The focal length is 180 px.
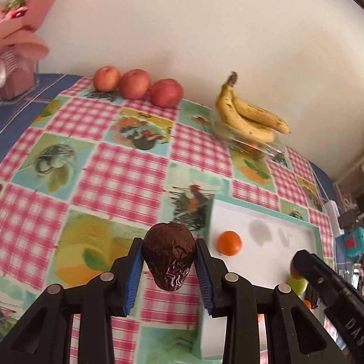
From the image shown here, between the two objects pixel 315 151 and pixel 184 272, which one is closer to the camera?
pixel 184 272

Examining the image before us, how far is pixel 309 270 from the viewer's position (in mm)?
108

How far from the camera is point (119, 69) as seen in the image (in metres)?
0.40

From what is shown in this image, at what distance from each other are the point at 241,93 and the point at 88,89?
0.41m

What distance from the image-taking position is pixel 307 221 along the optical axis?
35.9 cm

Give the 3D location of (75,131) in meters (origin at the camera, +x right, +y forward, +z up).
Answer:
(-0.191, 0.277, 0.095)

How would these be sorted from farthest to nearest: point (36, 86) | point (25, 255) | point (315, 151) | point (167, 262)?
1. point (315, 151)
2. point (36, 86)
3. point (25, 255)
4. point (167, 262)

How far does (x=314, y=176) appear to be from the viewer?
51.3cm

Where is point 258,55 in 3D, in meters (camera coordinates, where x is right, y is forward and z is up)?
(0.203, 0.350, 0.329)

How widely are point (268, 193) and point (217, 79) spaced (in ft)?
1.04

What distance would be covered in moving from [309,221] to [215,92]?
1.365 feet

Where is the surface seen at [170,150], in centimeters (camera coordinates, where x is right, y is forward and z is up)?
(-2.0, 32.2, 5.7)

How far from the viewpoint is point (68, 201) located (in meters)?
0.21

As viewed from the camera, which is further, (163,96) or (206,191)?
(163,96)

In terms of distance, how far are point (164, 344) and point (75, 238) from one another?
0.570ft

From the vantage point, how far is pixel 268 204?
33.4cm

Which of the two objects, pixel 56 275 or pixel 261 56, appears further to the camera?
pixel 261 56

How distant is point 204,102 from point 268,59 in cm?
23.0

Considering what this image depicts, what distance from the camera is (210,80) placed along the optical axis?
42.5 centimetres

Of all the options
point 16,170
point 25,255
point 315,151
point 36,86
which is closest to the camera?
point 25,255

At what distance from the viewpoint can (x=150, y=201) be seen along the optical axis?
25.6 centimetres

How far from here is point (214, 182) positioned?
12.38 inches

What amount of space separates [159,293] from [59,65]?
62.9cm
